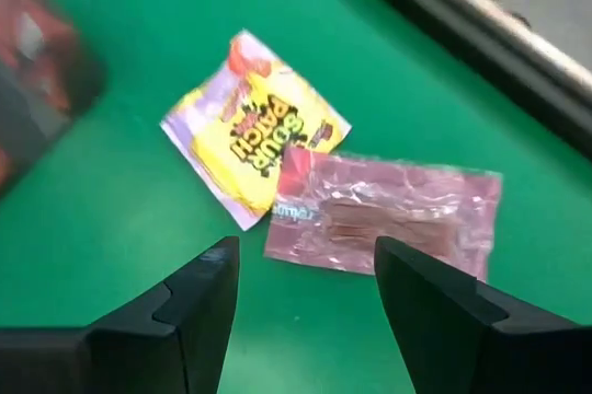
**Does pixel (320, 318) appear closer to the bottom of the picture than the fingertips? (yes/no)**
Yes.

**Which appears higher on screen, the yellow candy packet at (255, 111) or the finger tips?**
The yellow candy packet at (255, 111) is higher in the shot.

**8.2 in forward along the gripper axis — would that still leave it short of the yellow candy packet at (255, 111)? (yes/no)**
no

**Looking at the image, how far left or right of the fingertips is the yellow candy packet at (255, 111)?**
Roughly 25 mm left for the yellow candy packet at (255, 111).

